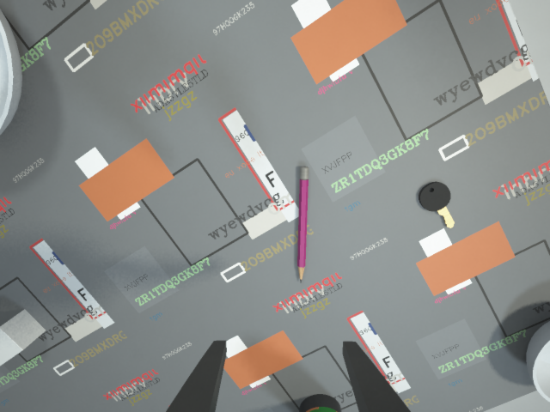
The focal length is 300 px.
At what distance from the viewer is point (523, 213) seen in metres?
0.259

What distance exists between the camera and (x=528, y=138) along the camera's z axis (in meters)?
0.243

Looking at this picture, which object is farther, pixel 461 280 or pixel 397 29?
pixel 461 280

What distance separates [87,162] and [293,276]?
0.209m

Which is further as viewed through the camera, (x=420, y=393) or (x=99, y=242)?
(x=420, y=393)

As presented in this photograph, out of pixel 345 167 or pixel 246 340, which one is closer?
pixel 345 167

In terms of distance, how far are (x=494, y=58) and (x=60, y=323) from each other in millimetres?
454

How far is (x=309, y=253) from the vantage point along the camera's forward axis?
27.7cm

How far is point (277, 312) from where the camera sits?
0.294 metres

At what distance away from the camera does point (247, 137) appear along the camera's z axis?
0.824ft

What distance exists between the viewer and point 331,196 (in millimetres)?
262

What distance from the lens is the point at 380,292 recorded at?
0.932 ft

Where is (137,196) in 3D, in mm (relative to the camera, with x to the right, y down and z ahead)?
(-122, -9, 268)

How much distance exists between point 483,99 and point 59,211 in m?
0.371

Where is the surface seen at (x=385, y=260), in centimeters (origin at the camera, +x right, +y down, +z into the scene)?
(10.0, 5.0, 27.5)

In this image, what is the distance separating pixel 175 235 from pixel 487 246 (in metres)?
0.279

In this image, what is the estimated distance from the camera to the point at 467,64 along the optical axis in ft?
0.756

